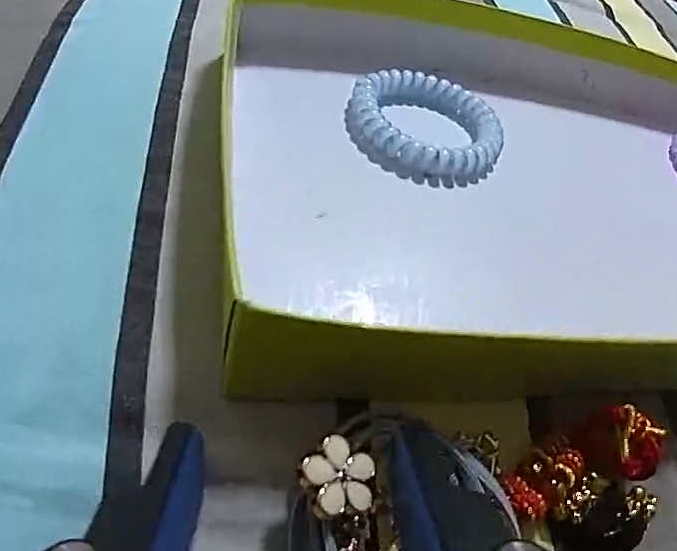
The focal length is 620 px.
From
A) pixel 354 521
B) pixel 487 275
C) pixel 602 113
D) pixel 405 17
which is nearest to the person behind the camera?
pixel 354 521

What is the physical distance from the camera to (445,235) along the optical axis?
0.597ft

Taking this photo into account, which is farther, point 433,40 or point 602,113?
point 602,113

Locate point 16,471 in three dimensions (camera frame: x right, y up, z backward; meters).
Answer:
(-0.067, -0.042, -0.112)

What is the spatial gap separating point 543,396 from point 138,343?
0.10 metres

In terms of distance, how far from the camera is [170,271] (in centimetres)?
15.3

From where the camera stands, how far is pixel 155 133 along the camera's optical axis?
0.18 metres

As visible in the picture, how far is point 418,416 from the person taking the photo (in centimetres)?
14.5

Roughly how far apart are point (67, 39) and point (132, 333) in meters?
0.14

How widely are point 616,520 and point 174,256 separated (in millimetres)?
129

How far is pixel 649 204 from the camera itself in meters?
0.22

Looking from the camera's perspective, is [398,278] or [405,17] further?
[405,17]

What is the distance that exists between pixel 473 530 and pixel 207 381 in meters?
0.07

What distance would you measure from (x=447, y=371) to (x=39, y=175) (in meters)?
0.13

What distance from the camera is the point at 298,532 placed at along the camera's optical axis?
12.1cm

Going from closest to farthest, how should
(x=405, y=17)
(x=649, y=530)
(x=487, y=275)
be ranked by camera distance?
(x=649, y=530), (x=487, y=275), (x=405, y=17)

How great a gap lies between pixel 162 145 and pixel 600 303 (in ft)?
0.47

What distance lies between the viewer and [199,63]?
21.2 cm

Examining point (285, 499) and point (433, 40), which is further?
point (433, 40)

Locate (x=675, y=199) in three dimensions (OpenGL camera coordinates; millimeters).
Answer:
(142, 32, -229)

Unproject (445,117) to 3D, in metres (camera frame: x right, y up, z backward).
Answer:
(0.040, 0.058, -0.219)

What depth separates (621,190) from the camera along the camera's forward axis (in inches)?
8.73

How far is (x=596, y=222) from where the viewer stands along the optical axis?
0.20m
